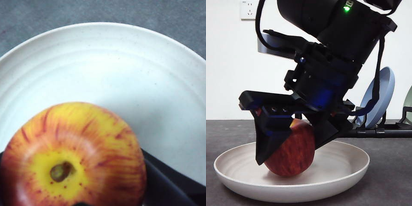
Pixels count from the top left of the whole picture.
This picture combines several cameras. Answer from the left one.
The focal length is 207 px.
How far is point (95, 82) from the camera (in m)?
0.17
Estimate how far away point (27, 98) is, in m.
0.17
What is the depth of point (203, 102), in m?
0.15
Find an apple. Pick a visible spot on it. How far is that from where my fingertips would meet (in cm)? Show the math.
Where the fingertips would meet: at (78, 150), depth ≈ 13.4 cm
Apple: at (73, 161), depth ≈ 8.3 cm
Ahead = object depth − fingertip depth = 8.3 − 13.4 = -5.1 cm
Right of the fingertips ≈ -0.2 cm
Down from the fingertips ≈ -0.5 cm
Total distance = √(ahead² + right² + down²) = √((-5.1)² + (-0.2)² + (-0.5)²) = 5.1 cm
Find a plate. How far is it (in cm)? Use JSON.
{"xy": [112, 69], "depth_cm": 16.9}
